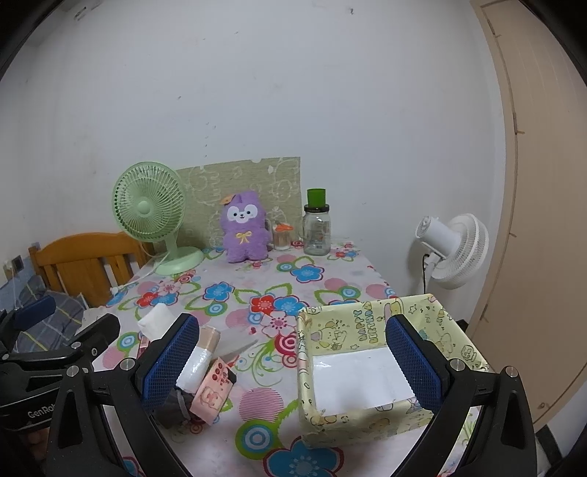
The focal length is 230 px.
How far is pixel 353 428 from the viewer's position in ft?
0.46

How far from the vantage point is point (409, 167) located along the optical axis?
0.72m

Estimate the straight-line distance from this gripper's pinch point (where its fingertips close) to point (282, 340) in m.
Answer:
0.25

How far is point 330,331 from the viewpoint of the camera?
287mm

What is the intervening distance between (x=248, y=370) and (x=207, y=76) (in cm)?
81.8

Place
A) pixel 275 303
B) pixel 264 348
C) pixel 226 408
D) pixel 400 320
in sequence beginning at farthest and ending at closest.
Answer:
pixel 275 303
pixel 264 348
pixel 226 408
pixel 400 320

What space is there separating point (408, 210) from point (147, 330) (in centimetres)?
88.3

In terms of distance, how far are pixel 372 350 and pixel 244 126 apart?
27.21 inches

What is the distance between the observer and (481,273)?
944 mm

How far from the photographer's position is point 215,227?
747 mm

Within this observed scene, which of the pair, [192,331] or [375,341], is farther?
[375,341]

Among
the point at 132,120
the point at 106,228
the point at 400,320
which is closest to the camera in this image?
the point at 400,320

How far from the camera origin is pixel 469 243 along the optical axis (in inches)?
22.62

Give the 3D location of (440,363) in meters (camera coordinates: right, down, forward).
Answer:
(0.055, 0.042, 0.064)

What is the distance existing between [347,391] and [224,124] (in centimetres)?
75.2

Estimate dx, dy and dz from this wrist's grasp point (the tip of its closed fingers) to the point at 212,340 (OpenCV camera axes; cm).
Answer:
(-10.6, 8.1, 14.1)

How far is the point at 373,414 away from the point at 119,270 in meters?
0.97

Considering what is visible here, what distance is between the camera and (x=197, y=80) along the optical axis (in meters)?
0.54

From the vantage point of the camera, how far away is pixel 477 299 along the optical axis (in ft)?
3.33

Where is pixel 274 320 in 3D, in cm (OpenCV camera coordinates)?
(-3.2, 12.8, 40.4)

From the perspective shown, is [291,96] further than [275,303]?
Yes

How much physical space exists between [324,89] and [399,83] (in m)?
0.30

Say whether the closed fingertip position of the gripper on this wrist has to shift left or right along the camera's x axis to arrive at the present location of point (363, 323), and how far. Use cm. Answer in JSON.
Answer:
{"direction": "right", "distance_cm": 9.5}

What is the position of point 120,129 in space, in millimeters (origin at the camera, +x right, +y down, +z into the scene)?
(-622, -444, 555)

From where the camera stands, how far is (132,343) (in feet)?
1.08

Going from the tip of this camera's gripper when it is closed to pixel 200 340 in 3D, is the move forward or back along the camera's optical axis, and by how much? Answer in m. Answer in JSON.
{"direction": "forward", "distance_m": 0.139}
